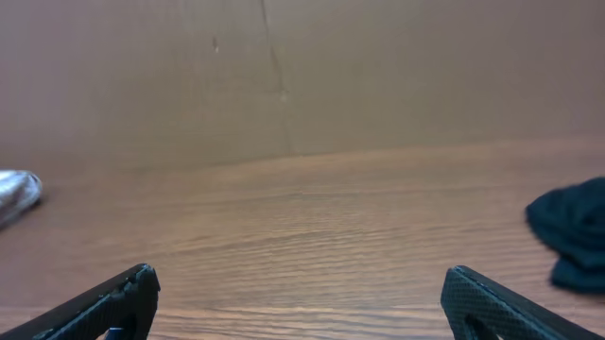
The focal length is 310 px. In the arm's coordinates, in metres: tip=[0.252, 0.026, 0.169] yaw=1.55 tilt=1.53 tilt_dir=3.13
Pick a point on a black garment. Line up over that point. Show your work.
Black garment: at (565, 212)
Going straight down, the gripper lands: below the picture
Offset right in the picture ≈ 0.282 m
Offset up in the picture ≈ 0.225 m
Picture right, in the arm's axes = (cos(yaw), sin(yaw)) = (cos(1.55), sin(1.55)) = (0.021, 1.000)
Picture up, in the arm's axes = (-sin(yaw), cos(yaw)) = (-1.000, 0.021)
Move = offset right × picture right + offset up × picture up = 0.282 × (0.021, 1.000) + 0.225 × (-1.000, 0.021) = (-0.219, 0.287) m
Goal = tip + move = (0.252, 0.026) + (-0.219, 0.287) = (0.033, 0.313) m
Length of the move = √((-0.219)² + 0.287²) = 0.361 m
Already lined up (within 0.02 m)? 0.361 ≥ 0.02, so no
